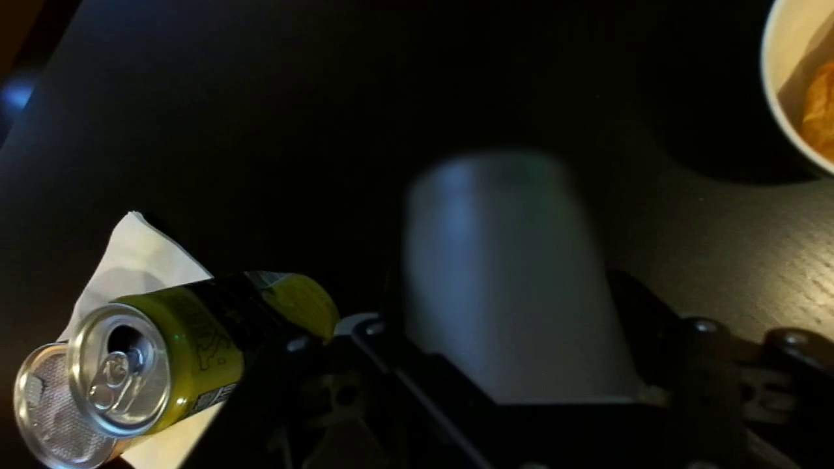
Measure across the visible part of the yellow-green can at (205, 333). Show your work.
Actual size ≈ 14.2 cm
Edges: (72, 395), (315, 282)
Apparent size = sqrt((315 - 72)^2 + (395 - 282)^2) = 268 px
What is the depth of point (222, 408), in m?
0.092
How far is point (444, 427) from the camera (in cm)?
8.2
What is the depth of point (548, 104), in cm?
27.9
